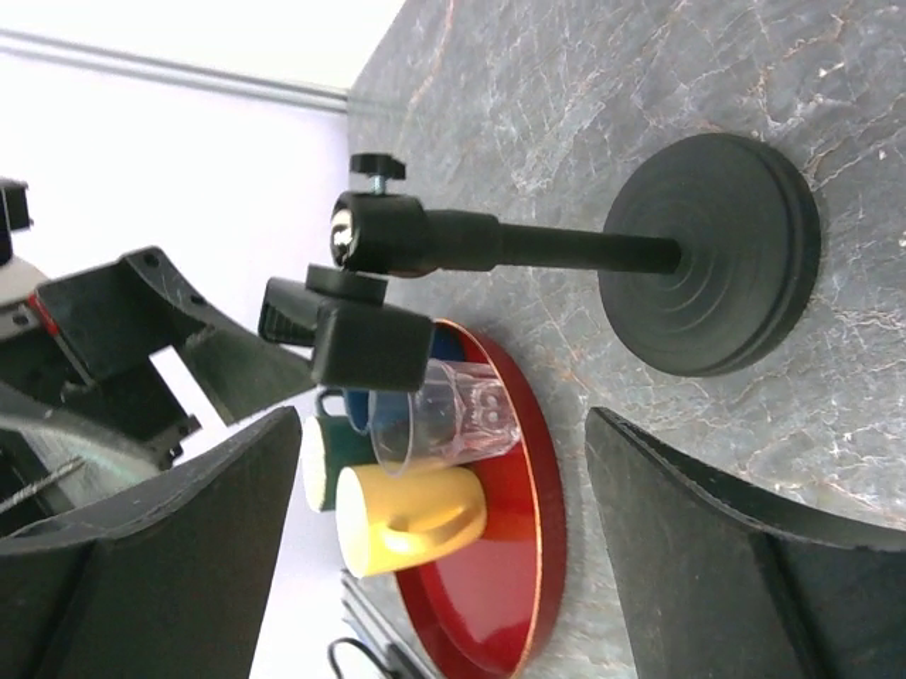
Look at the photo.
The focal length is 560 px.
gripper tip distance to the red tray at [483, 604] (cm)	36
the yellow handle at [401, 541] lateral position vs fingertips (cm; count right as positive)	-3
the yellow handle at [401, 541] depth value (cm)	36
